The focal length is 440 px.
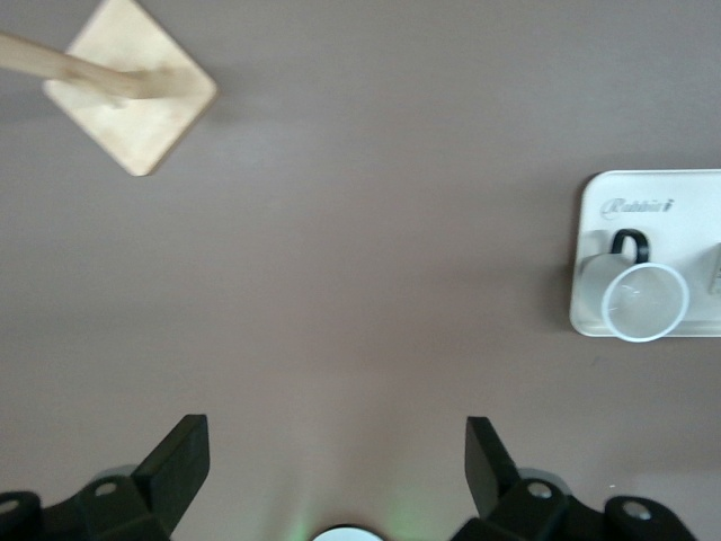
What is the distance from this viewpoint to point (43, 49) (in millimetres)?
389

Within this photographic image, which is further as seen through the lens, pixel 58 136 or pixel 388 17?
pixel 58 136

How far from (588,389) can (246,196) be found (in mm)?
552

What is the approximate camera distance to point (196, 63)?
540 mm

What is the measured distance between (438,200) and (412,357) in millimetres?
225

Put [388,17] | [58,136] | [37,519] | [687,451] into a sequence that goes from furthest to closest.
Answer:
[687,451]
[58,136]
[388,17]
[37,519]

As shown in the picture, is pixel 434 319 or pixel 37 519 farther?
pixel 434 319

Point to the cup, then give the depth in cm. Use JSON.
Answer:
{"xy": [644, 299], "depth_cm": 58.2}

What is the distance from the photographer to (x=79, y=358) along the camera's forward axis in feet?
2.140

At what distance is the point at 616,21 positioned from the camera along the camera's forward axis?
508 mm

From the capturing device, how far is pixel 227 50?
1.759ft

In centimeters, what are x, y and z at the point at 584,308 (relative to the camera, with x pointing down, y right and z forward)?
(4.5, 29.8, 58.9)

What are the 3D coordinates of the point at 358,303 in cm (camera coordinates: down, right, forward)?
(3.9, -0.7, 60.9)

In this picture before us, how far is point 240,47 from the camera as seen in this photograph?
535 millimetres

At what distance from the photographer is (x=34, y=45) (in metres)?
0.380

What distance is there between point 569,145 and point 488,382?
13.30 inches

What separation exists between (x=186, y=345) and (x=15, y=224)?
288mm

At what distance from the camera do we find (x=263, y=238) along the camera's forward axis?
1.945 ft
